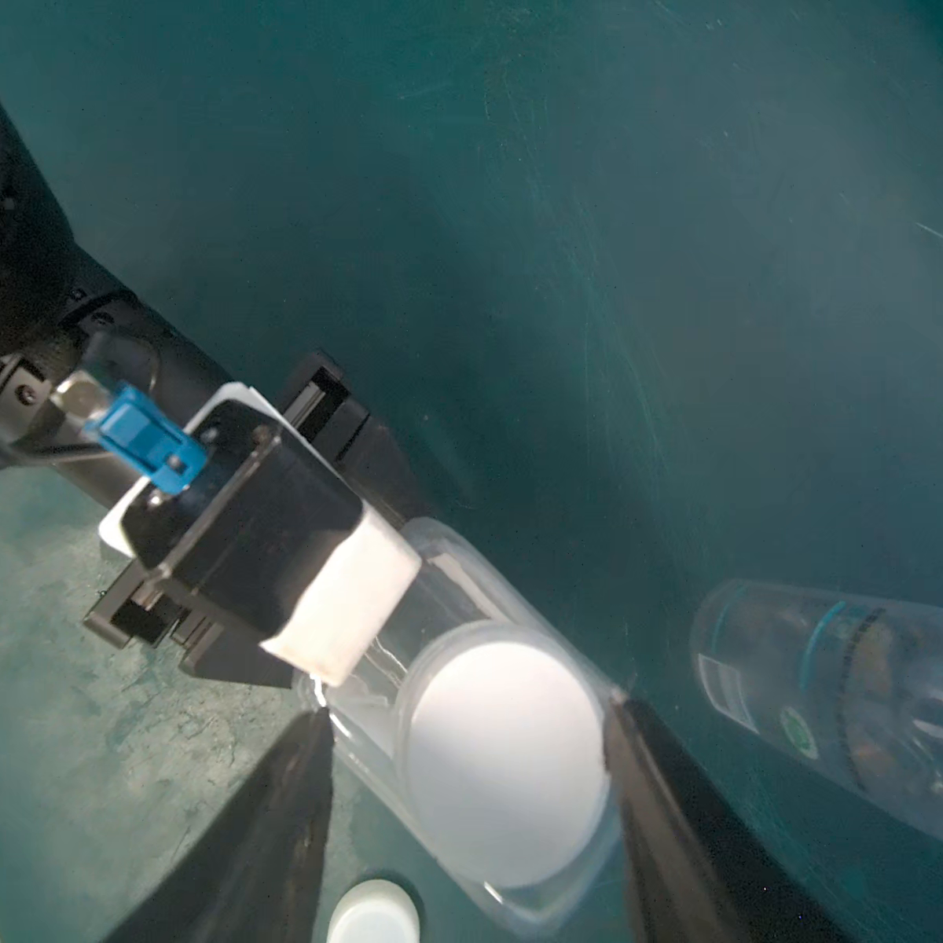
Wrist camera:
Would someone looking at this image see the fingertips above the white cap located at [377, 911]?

Yes

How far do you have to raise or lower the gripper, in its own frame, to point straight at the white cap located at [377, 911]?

184 millimetres down

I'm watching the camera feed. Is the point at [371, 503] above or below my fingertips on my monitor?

Above

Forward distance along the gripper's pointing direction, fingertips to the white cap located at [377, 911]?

57 millimetres

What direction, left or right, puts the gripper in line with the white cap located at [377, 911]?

Left

